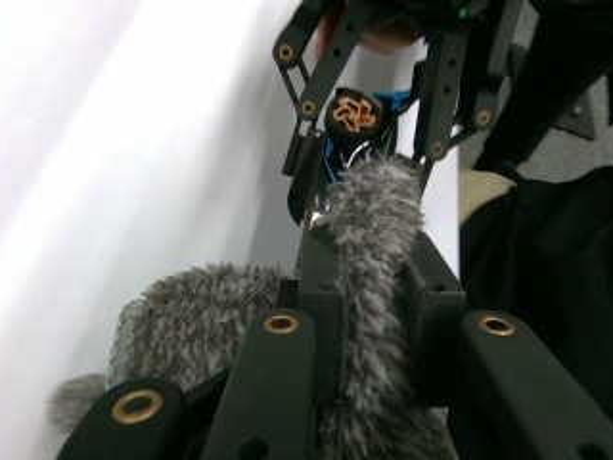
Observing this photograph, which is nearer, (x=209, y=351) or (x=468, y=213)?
(x=209, y=351)

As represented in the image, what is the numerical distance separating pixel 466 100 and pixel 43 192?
188 mm

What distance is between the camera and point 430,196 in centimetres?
23.0

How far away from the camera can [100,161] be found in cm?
20.0

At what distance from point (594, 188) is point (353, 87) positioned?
0.243 meters

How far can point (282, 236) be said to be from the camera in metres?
0.202

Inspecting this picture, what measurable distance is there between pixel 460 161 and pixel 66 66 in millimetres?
1050

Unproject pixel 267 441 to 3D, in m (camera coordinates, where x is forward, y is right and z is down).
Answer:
(0.049, -0.005, 0.025)

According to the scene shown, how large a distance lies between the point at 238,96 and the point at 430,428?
19.9 cm

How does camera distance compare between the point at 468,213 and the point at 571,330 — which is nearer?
the point at 571,330

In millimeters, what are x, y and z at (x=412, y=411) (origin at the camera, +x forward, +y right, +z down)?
(78, 20, 34)

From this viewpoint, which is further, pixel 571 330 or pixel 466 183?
pixel 466 183

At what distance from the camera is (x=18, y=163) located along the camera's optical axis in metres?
0.192

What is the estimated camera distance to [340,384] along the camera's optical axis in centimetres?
8.1

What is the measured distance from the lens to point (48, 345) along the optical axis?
16.4 centimetres

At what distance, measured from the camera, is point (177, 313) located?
0.105 meters

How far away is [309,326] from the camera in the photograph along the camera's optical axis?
0.071 m

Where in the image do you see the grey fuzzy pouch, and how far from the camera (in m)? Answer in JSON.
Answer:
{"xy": [370, 278], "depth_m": 0.086}
